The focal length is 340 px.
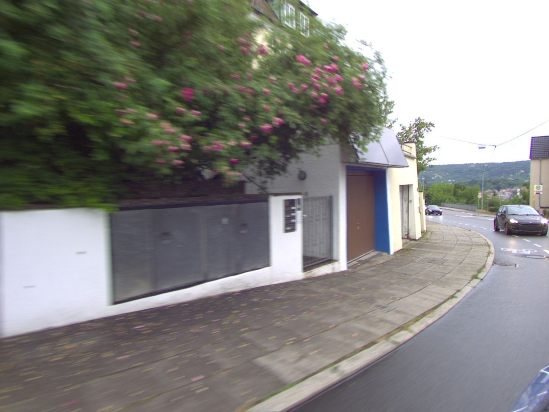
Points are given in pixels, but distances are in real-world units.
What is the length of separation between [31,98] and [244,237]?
3.23m

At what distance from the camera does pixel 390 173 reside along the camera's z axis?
9.84 m

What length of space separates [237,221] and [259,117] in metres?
1.76

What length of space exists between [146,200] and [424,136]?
18042mm

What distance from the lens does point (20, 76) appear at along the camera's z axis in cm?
300

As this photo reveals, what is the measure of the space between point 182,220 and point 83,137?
153cm

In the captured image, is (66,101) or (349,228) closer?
(66,101)

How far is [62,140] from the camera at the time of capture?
11.5ft

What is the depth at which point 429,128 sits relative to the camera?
747 inches

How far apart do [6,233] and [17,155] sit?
0.79 metres

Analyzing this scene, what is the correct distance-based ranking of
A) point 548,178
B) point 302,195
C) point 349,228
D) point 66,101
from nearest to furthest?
point 66,101 → point 302,195 → point 349,228 → point 548,178

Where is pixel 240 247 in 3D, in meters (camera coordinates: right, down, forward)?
(-0.53, 0.62, 5.35)

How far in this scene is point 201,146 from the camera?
13.8ft

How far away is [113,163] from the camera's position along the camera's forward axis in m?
4.02

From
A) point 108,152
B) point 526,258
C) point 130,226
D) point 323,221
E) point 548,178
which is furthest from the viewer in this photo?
point 548,178

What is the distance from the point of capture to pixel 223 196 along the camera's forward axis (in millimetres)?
5096

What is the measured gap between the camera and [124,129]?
3.52m

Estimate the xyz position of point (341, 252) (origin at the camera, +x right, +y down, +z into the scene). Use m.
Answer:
(1.46, 0.96, 7.38)

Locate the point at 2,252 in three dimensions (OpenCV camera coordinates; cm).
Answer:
(-266, 43, 337)

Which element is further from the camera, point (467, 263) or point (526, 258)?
point (526, 258)

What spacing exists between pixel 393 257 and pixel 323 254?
2.59m

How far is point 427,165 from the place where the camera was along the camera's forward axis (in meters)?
18.7

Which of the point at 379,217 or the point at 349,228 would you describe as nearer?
the point at 349,228
